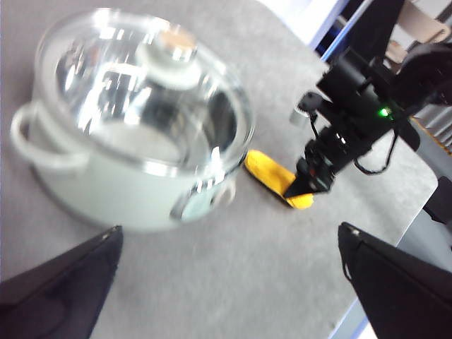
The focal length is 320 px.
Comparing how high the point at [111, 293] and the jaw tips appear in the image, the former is lower.
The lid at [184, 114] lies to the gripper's left.
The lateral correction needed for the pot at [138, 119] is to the left.
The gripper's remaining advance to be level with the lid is 34.9cm.
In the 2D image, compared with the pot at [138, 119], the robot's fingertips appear lower.
